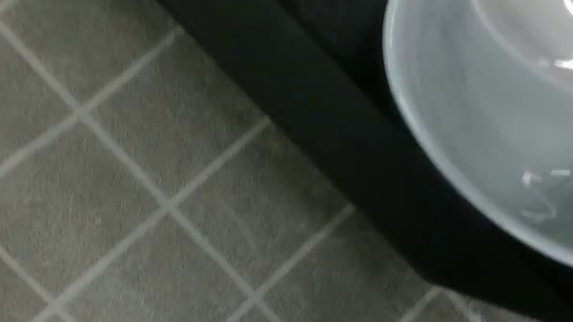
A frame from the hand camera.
For this image, determine the depth of the spot at pixel (95, 98).
In camera coordinates, the spot at pixel (95, 98) has a depth of 10.2 inches.
camera to the spot at pixel (503, 196) distance pls
The distance from the camera to the spot at pixel (503, 196) is 10.0 inches.
How far off is the spot at pixel (135, 38) from whoever took this picture?
In this image, the depth of the spot at pixel (135, 38) is roughly 10.4 inches.
The spot at pixel (190, 225) — depth?
As far as I can tell, the spot at pixel (190, 225) is 10.2 inches from the camera.
What's the distance from my viewpoint to the spot at pixel (192, 205)?
In camera coordinates, the spot at pixel (192, 205) has a depth of 10.3 inches.
depth of the spot at pixel (337, 17)
From the lens, the spot at pixel (337, 17) is about 10.9 inches away.
Tell me how far into the scene the spot at pixel (54, 296) sits, measured from the camera.
From where the picture was taken, the spot at pixel (54, 296) is about 9.9 inches away.
